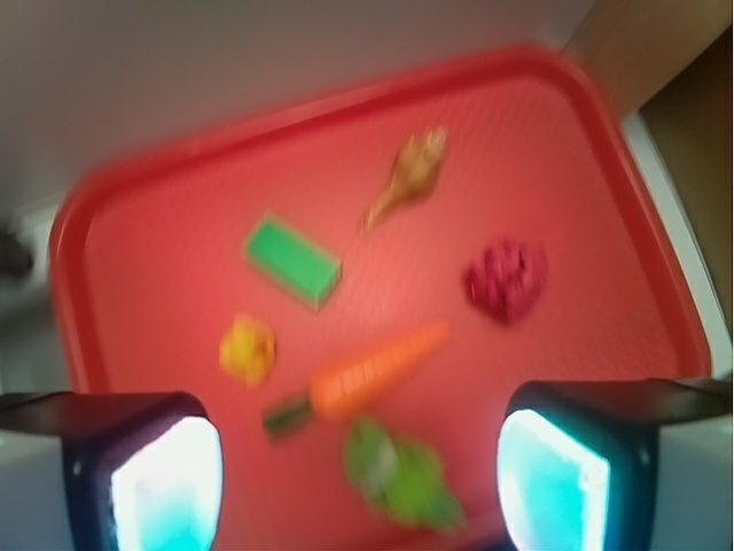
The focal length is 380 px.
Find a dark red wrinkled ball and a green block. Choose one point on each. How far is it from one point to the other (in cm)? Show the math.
Dark red wrinkled ball: at (506, 281), depth: about 24.1 cm
Green block: at (296, 263), depth: about 25.5 cm
Difference in the image plane: about 13.7 cm
Depth difference = 25.5 - 24.1 = 1.4 cm
Distance = sqrt(difference in the image plane^2 + depth difference^2) = sqrt(13.7^2 + 1.4^2) = 13.8 cm
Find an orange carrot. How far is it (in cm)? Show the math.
Location: (348, 385)
Edges: (263, 421), (425, 356)
Size in pixels = sqrt((425 - 263)^2 + (421 - 356)^2) = 175 px
Real size: about 11.4 cm
Depth = focal length * real size / size in pixels = 380 * 11.4 / 175 = 24.8 cm
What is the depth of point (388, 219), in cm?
26.9
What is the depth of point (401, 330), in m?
0.255
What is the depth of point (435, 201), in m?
0.271
